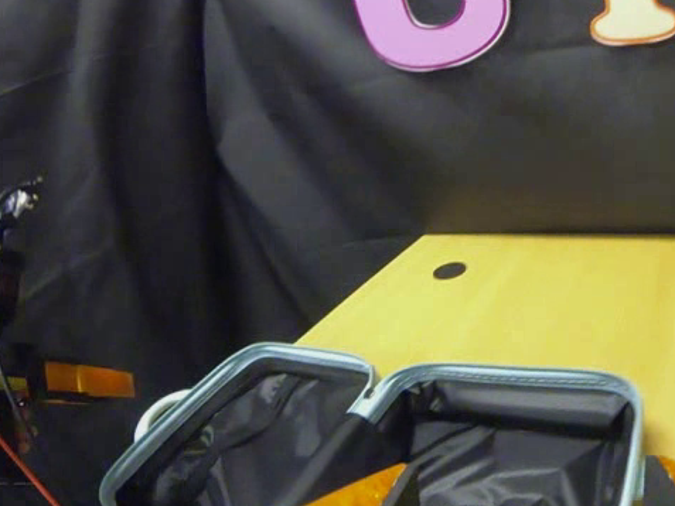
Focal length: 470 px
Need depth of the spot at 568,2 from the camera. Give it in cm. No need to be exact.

47

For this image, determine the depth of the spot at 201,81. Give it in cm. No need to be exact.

89

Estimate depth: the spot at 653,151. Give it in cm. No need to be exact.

50

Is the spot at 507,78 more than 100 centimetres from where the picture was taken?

No

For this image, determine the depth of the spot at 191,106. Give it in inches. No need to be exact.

35

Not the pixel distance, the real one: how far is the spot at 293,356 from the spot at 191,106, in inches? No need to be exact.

26

